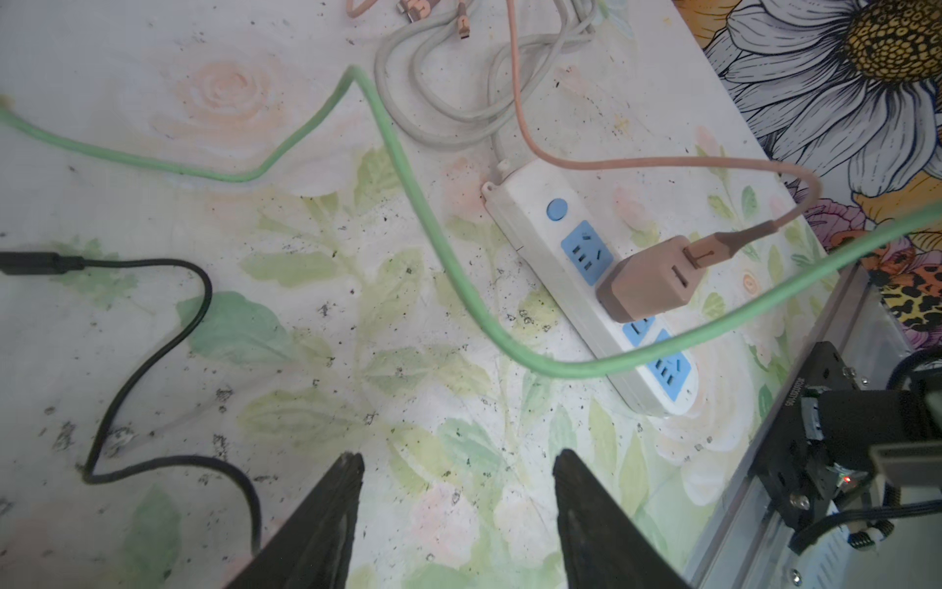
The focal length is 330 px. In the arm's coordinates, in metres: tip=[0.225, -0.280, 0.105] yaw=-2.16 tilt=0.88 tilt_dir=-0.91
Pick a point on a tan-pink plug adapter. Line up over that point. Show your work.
Tan-pink plug adapter: pixel (647, 280)
Going straight down, the gripper lands at: (393, 448)
Error right in the image ≈ 0.122 m
Error up in the image ≈ 0.079 m
Image right, in the arm's axes = (cos(yaw), sin(yaw)) = (cos(-2.16), sin(-2.16)) = (-0.556, -0.831)
Image up, in the arm's axes = (-sin(yaw), cos(yaw)) = (0.831, -0.556)
Move = error right × image right + error up × image up = 0.122 × (-0.556, -0.831) + 0.079 × (0.831, -0.556) = (-0.002, -0.145) m
Target = tip + move = (0.225, -0.280) + (-0.002, -0.145) = (0.223, -0.425) m
Length of the move = √((-0.002)² + (-0.145)²) = 0.145 m
Lined up already (within 0.02 m)? 0.145 ≥ 0.02, so no
